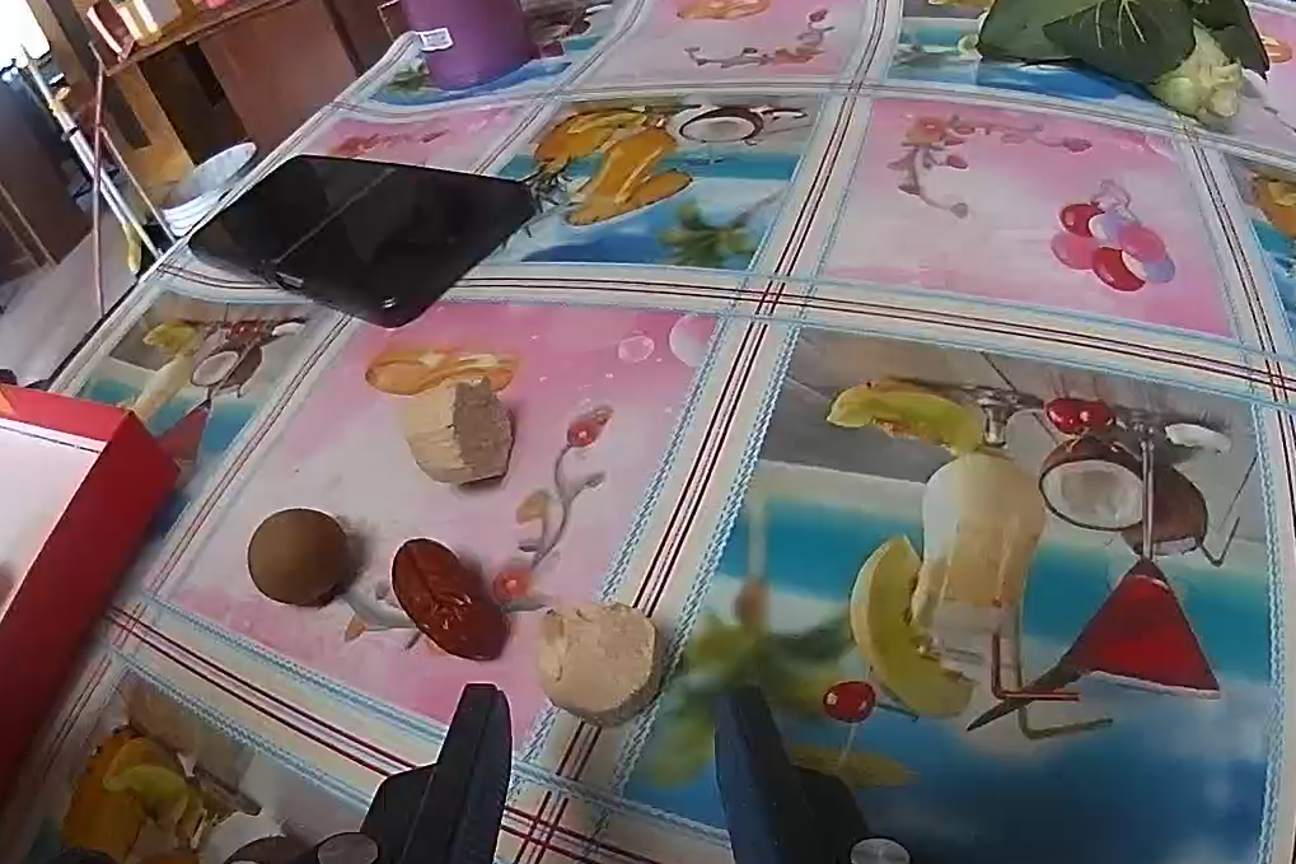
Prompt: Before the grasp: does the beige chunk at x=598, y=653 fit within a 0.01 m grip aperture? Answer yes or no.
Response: no

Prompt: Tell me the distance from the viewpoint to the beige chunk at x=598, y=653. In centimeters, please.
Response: It's 14.3 cm away.

